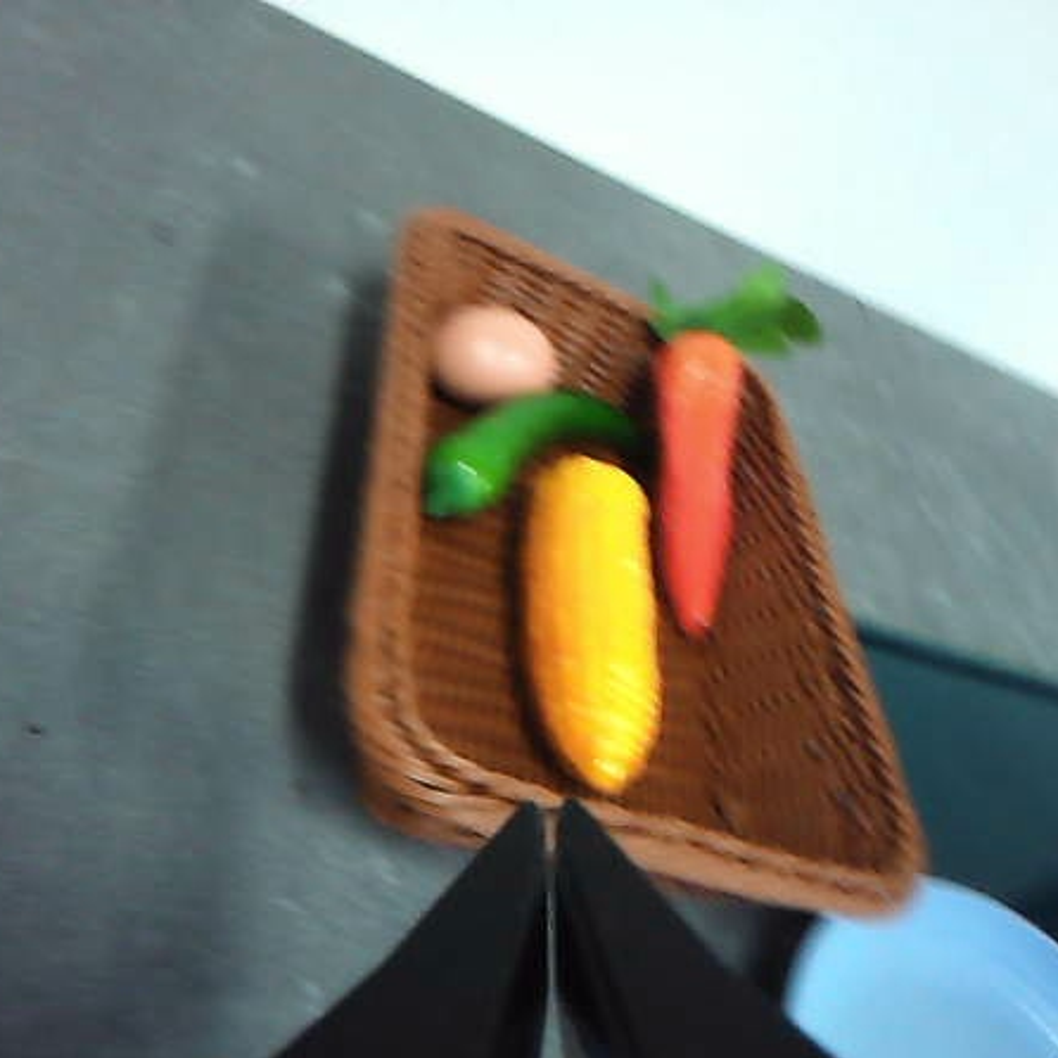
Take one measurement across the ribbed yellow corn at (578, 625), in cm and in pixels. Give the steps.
True span ≈ 4.5 cm
Edge pixels: (525, 628), (655, 621)
Apparent span = √((655 − 525)² + (628 − 621)²) = 130 px
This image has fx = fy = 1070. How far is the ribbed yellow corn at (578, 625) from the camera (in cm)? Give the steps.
Depth = focal length × true span ÷ apparent span = 1070 × 4.5 ÷ 130 = 37.0 cm
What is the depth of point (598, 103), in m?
0.735
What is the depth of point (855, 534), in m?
0.606
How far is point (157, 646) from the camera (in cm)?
32.8
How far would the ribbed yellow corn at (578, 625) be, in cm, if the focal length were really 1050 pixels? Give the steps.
Depth = focal length × true span ÷ apparent span = 1050 × 4.5 ÷ 130 = 36.3 cm
